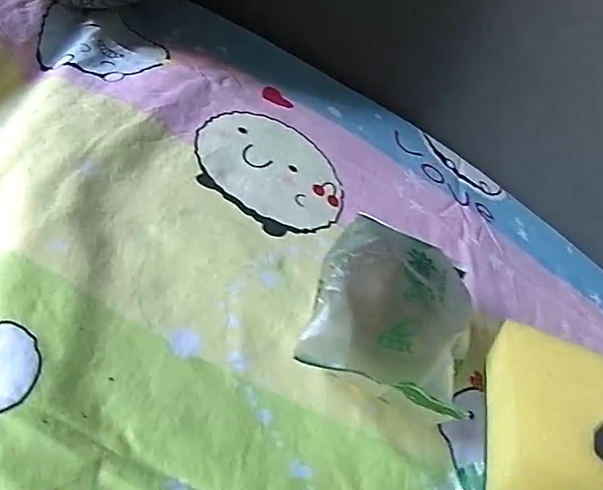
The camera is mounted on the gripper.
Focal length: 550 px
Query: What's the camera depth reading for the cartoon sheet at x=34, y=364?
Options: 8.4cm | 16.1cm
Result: 16.1cm
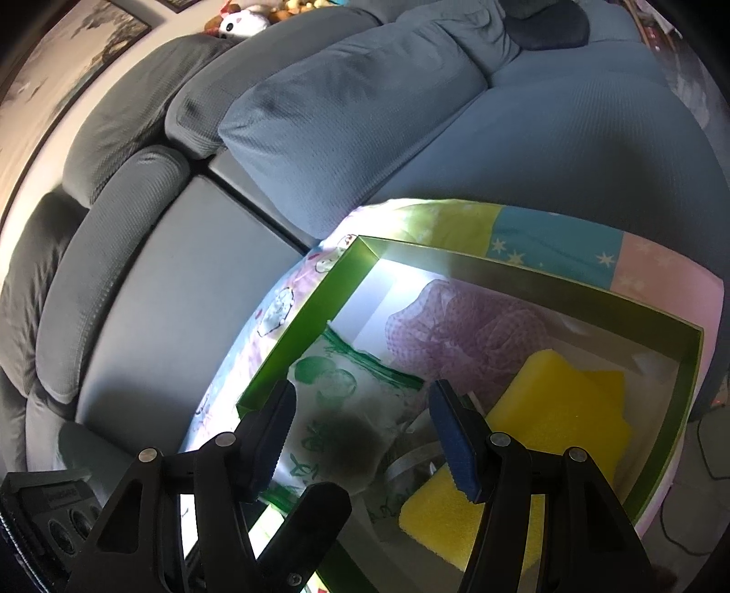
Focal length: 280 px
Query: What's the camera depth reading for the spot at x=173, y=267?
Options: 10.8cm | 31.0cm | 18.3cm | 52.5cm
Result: 52.5cm
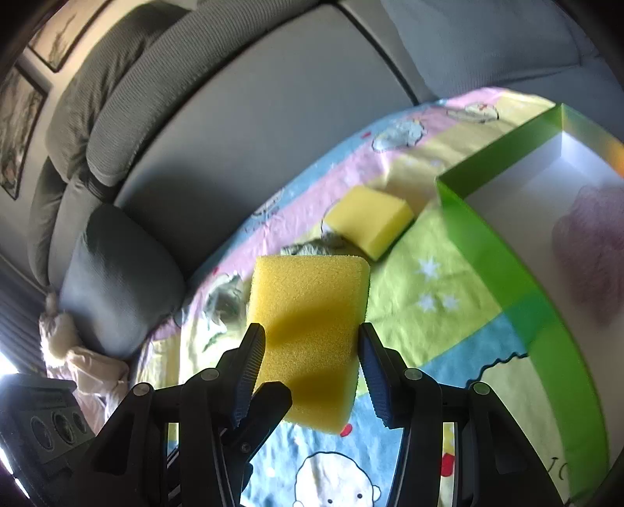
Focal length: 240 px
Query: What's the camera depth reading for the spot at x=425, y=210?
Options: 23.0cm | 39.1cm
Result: 23.0cm
